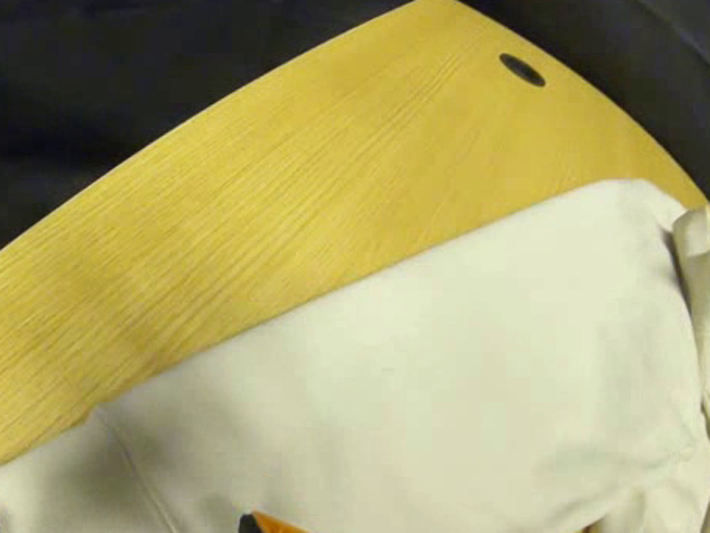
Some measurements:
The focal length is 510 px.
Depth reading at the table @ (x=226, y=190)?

22.8 cm

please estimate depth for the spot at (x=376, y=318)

21.8 cm

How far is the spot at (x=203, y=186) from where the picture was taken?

22.5 cm

